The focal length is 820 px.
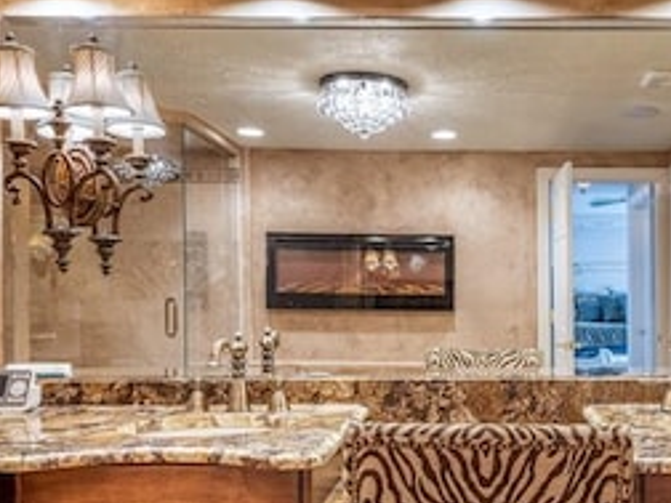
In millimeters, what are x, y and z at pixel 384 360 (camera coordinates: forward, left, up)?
(2290, -146, -311)

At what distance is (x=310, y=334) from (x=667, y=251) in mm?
1038

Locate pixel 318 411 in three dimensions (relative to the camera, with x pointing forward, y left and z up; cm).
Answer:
(217, 4, -43)

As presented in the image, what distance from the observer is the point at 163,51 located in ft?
7.83

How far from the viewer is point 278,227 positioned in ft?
7.77

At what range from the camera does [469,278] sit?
230 centimetres

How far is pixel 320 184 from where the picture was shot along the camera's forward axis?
236cm

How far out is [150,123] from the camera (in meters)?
2.37

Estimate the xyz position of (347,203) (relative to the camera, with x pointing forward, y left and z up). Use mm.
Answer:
(2355, -46, 130)

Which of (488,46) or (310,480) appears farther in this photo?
(488,46)

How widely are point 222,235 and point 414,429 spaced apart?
123cm

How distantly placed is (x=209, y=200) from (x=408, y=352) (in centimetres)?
70

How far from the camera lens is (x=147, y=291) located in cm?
239

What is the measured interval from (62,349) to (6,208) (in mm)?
410

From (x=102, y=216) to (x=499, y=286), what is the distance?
1.11m

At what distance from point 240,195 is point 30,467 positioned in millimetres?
1041

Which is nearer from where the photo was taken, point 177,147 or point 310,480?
point 310,480

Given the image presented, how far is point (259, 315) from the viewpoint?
7.72 ft

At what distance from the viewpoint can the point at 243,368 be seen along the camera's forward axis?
2.21 m

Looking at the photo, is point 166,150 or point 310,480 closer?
point 310,480

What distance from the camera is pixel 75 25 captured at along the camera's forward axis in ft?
7.89
